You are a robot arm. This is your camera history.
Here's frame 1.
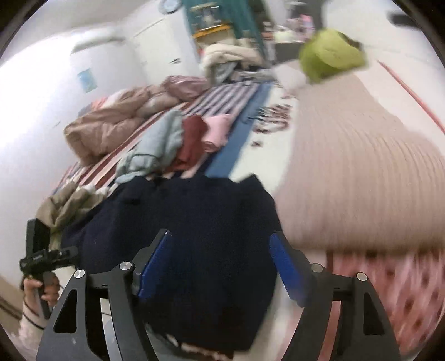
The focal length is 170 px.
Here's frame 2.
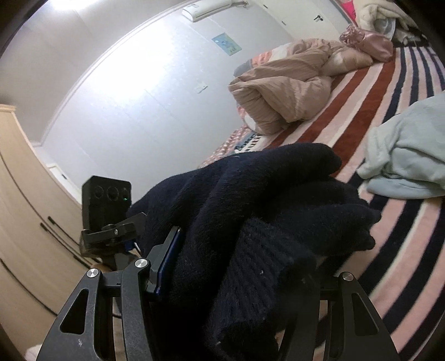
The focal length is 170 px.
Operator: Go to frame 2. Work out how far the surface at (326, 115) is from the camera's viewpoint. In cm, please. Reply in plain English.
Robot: 46.2 cm or so.
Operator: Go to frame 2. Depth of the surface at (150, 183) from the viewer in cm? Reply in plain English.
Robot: That's 216.4 cm.
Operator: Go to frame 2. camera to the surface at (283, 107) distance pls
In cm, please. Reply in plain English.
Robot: Maybe 50.7 cm.
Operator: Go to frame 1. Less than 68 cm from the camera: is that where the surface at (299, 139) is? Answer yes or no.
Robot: yes
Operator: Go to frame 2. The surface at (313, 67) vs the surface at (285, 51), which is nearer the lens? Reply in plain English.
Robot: The surface at (313, 67) is closer.
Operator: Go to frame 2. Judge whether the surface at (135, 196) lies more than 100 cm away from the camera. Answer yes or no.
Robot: yes
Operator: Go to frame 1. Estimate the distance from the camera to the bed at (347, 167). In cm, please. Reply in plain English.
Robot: 15.5 cm, roughly.
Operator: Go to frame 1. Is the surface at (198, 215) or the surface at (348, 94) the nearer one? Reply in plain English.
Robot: The surface at (198, 215).
